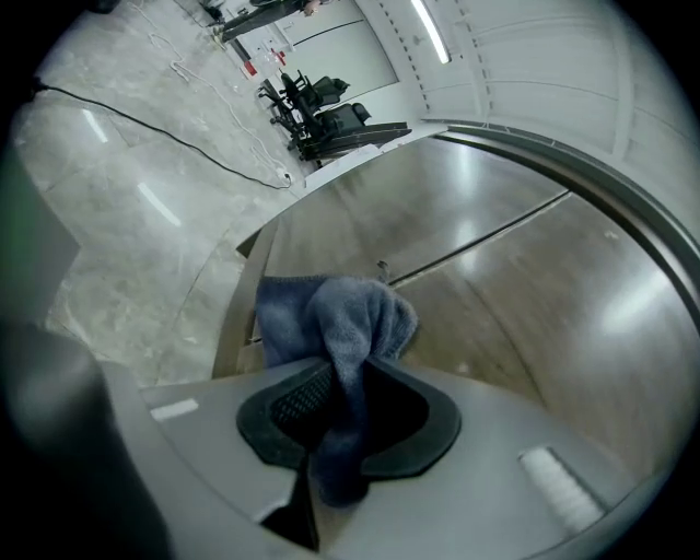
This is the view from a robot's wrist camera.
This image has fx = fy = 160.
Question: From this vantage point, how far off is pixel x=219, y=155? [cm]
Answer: The depth of pixel x=219, y=155 is 49.9cm.

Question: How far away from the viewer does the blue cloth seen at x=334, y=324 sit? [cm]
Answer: The estimated depth of the blue cloth seen at x=334, y=324 from the camera is 9.9cm.

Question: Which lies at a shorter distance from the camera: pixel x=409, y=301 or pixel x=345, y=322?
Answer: Of pixel x=409, y=301 and pixel x=345, y=322, the lower depth value goes to pixel x=345, y=322.

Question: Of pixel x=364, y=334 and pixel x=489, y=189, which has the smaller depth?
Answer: Between pixel x=364, y=334 and pixel x=489, y=189, the lens is nearest to pixel x=364, y=334.

